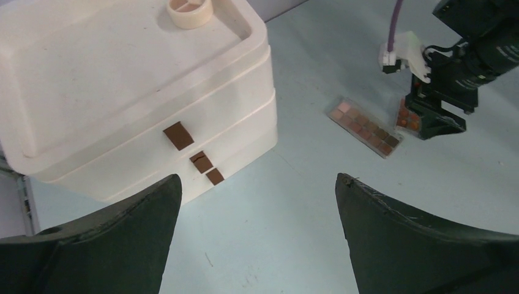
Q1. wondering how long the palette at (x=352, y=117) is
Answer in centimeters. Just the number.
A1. 13.4

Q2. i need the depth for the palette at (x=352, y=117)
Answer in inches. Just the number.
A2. 19.3

